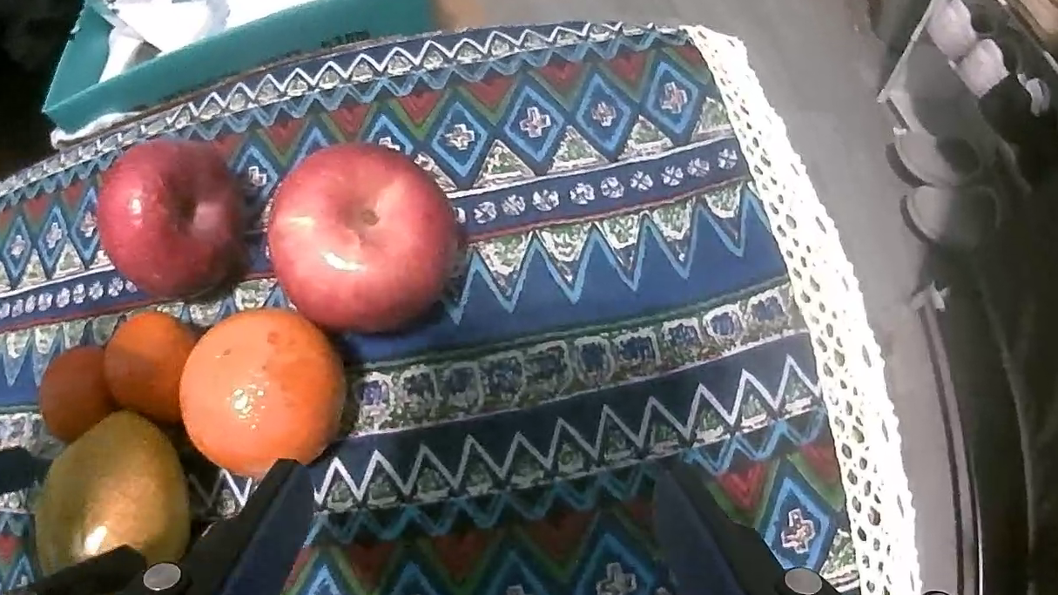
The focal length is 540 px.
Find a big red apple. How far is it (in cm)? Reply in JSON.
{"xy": [361, 230], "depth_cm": 17.4}
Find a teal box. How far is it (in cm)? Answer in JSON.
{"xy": [395, 6], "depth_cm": 34.7}
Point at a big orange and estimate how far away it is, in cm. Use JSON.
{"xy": [265, 379], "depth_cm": 16.4}
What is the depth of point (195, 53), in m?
0.327
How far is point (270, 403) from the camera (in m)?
0.163
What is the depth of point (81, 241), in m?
0.242
